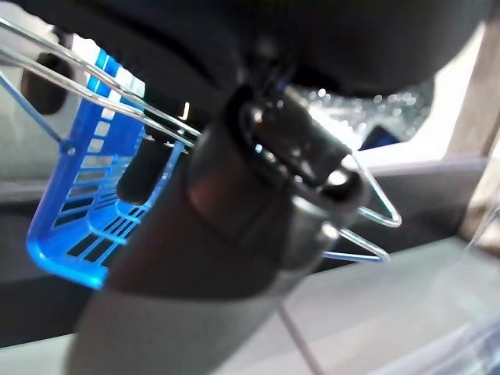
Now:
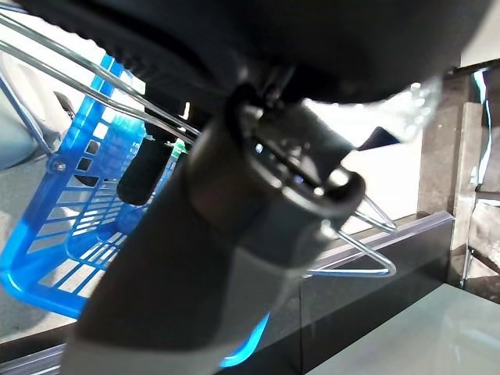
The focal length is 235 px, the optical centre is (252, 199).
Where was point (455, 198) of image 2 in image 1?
[491, 146]
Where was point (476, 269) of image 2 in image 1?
[492, 231]
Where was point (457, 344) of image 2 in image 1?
[445, 296]
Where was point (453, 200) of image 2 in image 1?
[488, 148]
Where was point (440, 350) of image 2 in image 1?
[423, 297]
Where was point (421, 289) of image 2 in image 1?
[421, 239]
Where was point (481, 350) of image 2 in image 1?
[472, 306]
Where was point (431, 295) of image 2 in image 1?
[431, 249]
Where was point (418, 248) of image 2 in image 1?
[430, 191]
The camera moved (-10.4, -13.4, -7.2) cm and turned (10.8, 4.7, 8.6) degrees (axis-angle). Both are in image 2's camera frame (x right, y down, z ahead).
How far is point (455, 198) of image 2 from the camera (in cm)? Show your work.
Match in image 1: (491, 146)
Lens distortion: small
With the camera's turn undone = (491, 146) rotated by (-10.8, -4.7, -8.6) degrees = (441, 163)
Shift in y = 163 − 198 = -35 px
Pixels from centre = 163 − 199 = -36 px
Depth = (focal length × move down − pixels from centre × move ahead) / shift = (235 × (-13.4) − (-36) × (-7.2)) / (-35) = (-3149 − 259.2) / (-35) = -3408.2 / (-35) = 97.4 cm
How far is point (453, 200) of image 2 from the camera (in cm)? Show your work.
Match in image 1: (488, 148)
Lens distortion: small
With the camera's turn undone = (488, 148) rotated by (-10.8, -4.7, -8.6) degrees = (440, 165)
Shift in y = 165 − 200 = -35 px
Pixels from centre = 165 − 199 = -34 px
Depth = (focal length × move down − pixels from centre × move ahead) / shift = (235 × (-13.4) − (-34) × (-7.2)) / (-35) = (-3149 − 244.8) / (-35) = -3393.8 / (-35) = 97.0 cm
